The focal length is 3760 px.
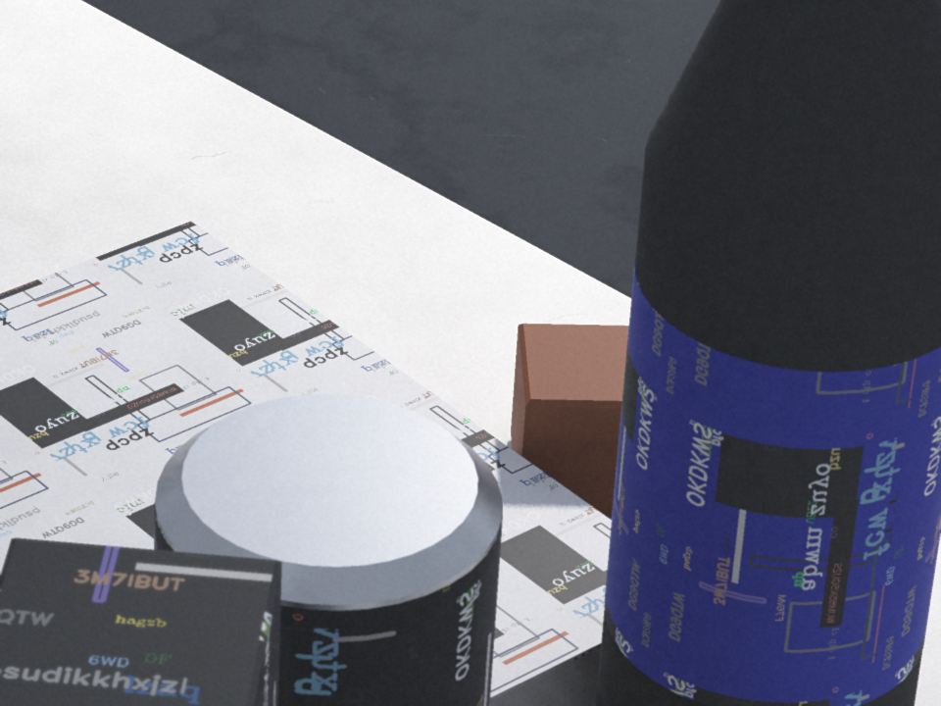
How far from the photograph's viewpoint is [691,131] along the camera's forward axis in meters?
0.632

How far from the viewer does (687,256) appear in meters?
0.636

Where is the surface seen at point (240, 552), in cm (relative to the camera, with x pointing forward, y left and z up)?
(55.4, 3.4, -2.9)

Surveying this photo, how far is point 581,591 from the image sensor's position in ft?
2.431

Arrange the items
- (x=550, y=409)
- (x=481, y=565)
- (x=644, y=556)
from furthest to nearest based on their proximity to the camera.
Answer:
1. (x=550, y=409)
2. (x=644, y=556)
3. (x=481, y=565)

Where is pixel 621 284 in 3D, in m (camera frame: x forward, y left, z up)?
(2.619, -0.106, 0.047)

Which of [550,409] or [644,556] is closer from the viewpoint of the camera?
[644,556]

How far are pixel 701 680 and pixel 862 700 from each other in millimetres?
30

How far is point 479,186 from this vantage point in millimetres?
2719

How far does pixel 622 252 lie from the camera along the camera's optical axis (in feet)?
8.708

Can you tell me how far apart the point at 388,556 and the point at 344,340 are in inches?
10.22

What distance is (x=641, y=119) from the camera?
2.813 metres

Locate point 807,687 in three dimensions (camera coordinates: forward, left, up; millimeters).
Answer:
(674, -60, -60)

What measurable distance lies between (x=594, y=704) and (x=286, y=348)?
0.117 m

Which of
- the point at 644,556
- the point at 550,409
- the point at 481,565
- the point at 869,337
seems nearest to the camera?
the point at 481,565

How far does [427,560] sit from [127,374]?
0.251 m

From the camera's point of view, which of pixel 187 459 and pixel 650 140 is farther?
pixel 650 140

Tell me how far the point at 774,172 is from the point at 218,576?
18.1 cm

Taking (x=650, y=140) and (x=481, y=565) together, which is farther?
(x=650, y=140)

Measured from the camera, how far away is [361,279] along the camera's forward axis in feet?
2.843

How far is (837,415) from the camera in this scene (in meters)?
0.641

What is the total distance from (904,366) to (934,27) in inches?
2.32

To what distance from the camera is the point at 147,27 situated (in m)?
2.891
